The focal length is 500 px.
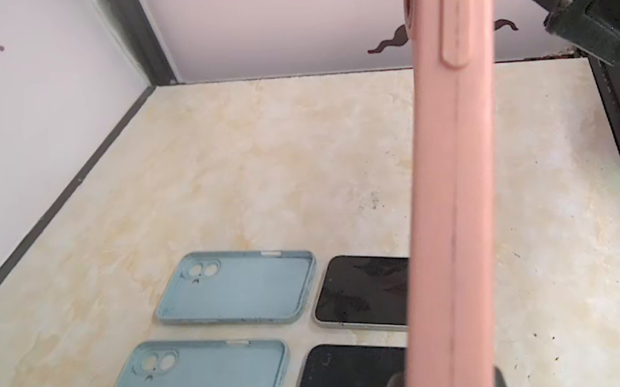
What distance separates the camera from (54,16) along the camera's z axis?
31.69 inches

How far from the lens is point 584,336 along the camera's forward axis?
0.412 metres

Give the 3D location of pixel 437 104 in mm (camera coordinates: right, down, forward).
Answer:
(16, -11, 61)

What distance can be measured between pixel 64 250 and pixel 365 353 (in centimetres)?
40.5

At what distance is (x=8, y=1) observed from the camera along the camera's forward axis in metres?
0.747

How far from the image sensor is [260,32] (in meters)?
0.878

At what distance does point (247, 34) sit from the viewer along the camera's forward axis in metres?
0.885

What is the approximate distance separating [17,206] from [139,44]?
0.316m

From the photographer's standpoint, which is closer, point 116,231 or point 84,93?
point 116,231

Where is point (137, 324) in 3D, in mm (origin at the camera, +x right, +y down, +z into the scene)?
(-160, 117, 579)

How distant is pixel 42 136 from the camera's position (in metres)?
0.790

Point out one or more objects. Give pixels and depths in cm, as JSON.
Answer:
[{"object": "case", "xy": [450, 156], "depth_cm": 6.0}]

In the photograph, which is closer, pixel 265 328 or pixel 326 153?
pixel 265 328

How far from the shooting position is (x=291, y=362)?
493mm

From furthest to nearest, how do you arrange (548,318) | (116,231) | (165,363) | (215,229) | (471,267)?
(116,231), (215,229), (165,363), (548,318), (471,267)

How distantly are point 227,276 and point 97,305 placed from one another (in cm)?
13.8

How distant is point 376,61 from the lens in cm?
85.4

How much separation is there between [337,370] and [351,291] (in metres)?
0.074
